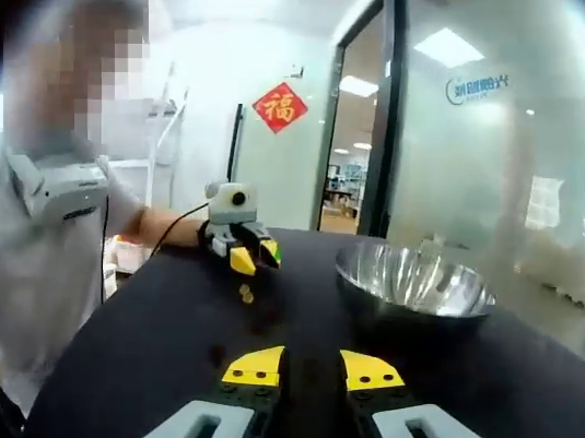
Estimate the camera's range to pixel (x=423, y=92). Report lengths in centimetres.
64.9 cm
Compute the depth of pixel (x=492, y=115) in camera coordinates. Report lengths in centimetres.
37.5 cm
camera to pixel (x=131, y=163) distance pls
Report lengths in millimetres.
1438 mm
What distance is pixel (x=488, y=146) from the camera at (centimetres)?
40.5 cm
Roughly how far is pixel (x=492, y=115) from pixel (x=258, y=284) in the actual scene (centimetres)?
67.1 cm
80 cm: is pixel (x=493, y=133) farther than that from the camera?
No
